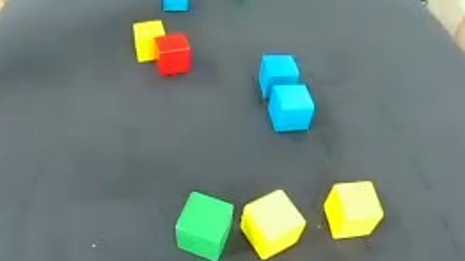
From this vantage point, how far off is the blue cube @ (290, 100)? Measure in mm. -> Approximately 312 mm
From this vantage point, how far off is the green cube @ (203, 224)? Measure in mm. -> Approximately 231 mm
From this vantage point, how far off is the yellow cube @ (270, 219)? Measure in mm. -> Approximately 238 mm
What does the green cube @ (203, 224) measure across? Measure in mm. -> Approximately 32 mm
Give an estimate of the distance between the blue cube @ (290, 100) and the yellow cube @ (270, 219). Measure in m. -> Approximately 0.118 m
